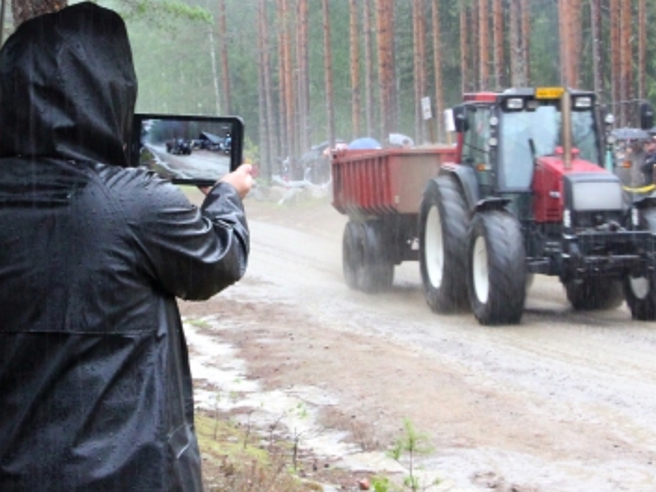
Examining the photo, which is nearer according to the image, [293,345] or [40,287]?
[40,287]

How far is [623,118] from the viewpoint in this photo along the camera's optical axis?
117ft

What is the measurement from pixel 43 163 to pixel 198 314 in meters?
13.2

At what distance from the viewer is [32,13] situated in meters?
5.56

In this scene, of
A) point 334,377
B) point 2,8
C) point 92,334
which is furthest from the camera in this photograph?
point 334,377

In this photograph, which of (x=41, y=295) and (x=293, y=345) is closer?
(x=41, y=295)

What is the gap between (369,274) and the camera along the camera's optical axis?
17.4 m

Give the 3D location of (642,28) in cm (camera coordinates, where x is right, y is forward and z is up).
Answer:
(1036, 4297, 719)

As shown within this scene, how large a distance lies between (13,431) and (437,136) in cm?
4279

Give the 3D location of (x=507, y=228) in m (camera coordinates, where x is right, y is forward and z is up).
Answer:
(1.86, 13.47, 0.19)

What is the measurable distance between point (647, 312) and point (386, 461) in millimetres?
6576

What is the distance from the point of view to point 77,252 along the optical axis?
8.87ft

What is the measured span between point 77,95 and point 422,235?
41.7ft

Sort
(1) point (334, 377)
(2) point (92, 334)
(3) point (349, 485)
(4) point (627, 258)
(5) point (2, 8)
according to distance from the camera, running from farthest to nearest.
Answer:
(4) point (627, 258), (1) point (334, 377), (3) point (349, 485), (5) point (2, 8), (2) point (92, 334)

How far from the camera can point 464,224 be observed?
14485mm

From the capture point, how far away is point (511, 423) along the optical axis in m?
9.06

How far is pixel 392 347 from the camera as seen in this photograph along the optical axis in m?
12.5

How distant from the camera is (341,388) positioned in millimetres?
10463

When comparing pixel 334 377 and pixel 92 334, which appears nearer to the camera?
pixel 92 334

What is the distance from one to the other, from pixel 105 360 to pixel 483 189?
12.3 m

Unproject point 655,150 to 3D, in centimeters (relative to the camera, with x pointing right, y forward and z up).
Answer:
(751, 3003, 222)

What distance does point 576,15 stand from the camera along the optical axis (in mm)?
25878

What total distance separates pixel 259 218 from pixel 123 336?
31897 mm
